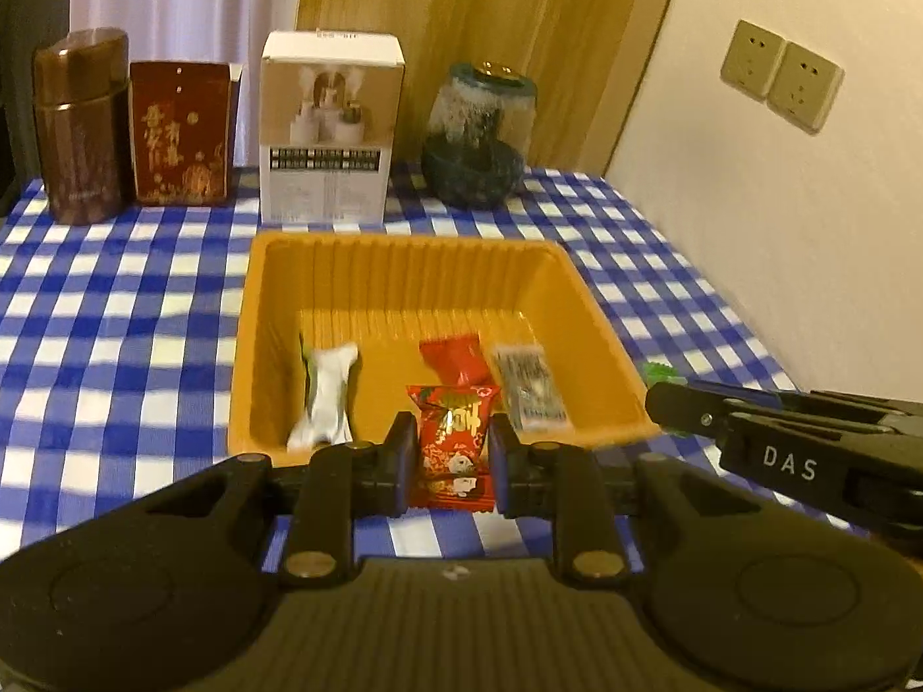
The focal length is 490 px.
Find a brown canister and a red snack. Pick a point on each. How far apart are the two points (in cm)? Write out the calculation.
Brown canister: pixel (78, 76), depth ≈ 32.5 cm
Red snack: pixel (458, 361), depth ≈ 35.9 cm
Offset across the image ≈ 44.2 cm
Depth offset = 35.9 - 32.5 = 3.4 cm
Distance = √(offset across the image² + depth offset²) = √(44.2² + 3.4²) = 44.3 cm
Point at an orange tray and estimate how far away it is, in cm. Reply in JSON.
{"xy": [381, 293], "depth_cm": 41.6}
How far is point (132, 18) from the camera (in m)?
0.955
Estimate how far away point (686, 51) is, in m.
0.576
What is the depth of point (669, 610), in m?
0.048
